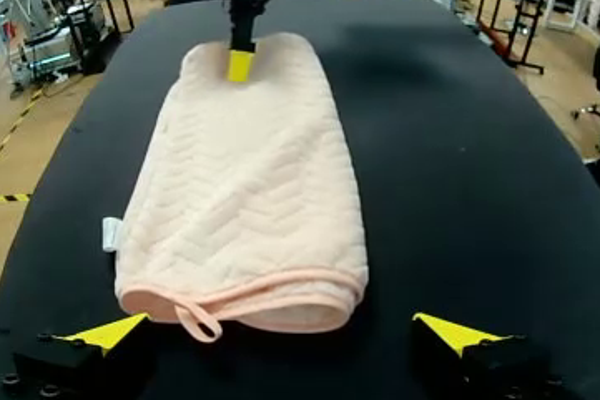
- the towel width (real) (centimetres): 18.0
